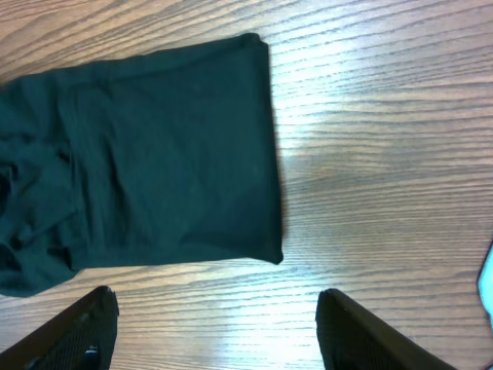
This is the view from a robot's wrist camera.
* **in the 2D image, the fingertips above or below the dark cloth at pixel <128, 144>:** below
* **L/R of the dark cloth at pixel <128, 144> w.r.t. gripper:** left
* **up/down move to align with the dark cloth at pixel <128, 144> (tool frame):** 3.6 centimeters down
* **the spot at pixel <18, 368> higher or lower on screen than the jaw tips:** lower
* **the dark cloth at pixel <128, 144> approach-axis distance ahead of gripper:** 26.1 centimeters
